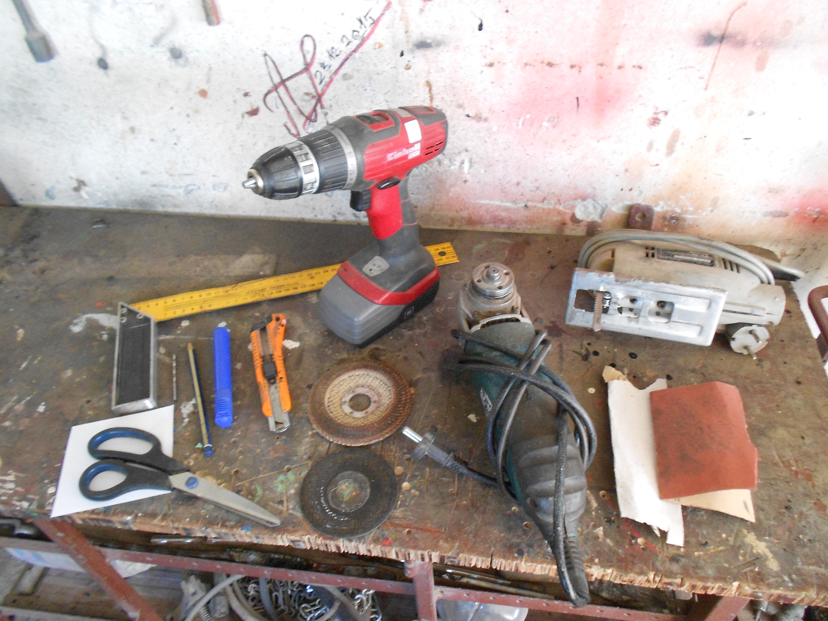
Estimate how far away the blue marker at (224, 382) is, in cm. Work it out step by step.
Edge pixels: (222, 325), (224, 428)
True size across the line of sight ≈ 10.8 cm
Size in the image = √((224 − 222)² + (428 − 325)²) = 103 px
Focal length ≈ 620 px
Depth = focal length × true size ÷ size in the image = 620 × 10.8 ÷ 103 = 65.0 cm
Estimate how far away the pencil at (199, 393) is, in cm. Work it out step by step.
Edge pixels: (191, 344), (209, 455)
True size across the line of sight ≈ 11.7 cm
Size in the image = √((209 − 191)² + (455 − 344)²) = 112 px
Depth = focal length × true size ÷ size in the image = 620 × 11.7 ÷ 112 = 64.8 cm
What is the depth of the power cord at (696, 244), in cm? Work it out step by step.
Edge pixels: (579, 251), (802, 272)
True size across the line of sight ≈ 25.1 cm
Size in the image = √((802 − 579)² + (272 − 251)²) = 224 px
Depth = focal length × true size ÷ size in the image = 620 × 25.1 ÷ 224 = 69.5 cm
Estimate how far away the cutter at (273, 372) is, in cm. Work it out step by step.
Edge pixels: (268, 315), (275, 432)
True size across the line of sight ≈ 12.4 cm
Size in the image = √((275 − 268)² + (432 − 315)²) = 117 px
Depth = focal length × true size ÷ size in the image = 620 × 12.4 ÷ 117 = 65.7 cm
